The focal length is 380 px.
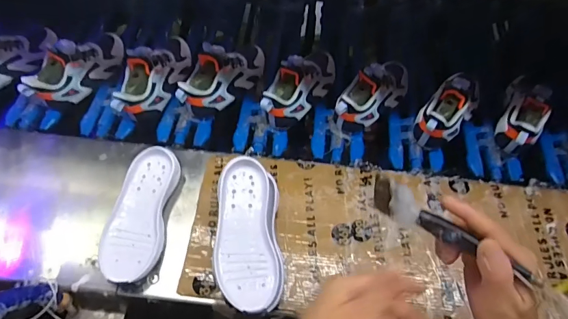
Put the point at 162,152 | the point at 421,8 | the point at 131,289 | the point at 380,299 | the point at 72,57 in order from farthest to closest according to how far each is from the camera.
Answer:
the point at 421,8, the point at 72,57, the point at 162,152, the point at 131,289, the point at 380,299

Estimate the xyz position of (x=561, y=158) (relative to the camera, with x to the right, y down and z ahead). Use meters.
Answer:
(0.475, -0.002, 0.645)

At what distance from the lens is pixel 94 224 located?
56.5 cm

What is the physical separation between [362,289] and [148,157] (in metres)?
0.405

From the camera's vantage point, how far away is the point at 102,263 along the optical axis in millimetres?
516

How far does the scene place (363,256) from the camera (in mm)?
540

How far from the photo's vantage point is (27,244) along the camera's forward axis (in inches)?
21.88

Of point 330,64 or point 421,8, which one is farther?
point 421,8

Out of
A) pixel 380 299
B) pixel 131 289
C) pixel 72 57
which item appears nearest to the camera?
pixel 380 299

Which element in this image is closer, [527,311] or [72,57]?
[527,311]

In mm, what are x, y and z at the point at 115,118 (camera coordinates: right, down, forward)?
(-303, -74, 689)

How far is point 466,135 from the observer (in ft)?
2.213

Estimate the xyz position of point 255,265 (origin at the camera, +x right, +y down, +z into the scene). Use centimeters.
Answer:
(-3.8, 14.1, 50.6)

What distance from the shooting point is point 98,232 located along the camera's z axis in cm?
55.9

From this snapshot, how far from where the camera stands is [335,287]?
0.320m

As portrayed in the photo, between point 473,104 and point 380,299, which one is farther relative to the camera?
point 473,104

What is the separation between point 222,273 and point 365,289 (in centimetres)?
23.8

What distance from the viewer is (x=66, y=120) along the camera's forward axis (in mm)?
685

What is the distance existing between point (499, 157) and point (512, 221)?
136mm

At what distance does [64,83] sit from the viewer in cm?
66.0

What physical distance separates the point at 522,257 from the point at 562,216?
320 millimetres

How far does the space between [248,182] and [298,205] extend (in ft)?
0.289

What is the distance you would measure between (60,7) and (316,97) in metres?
0.685
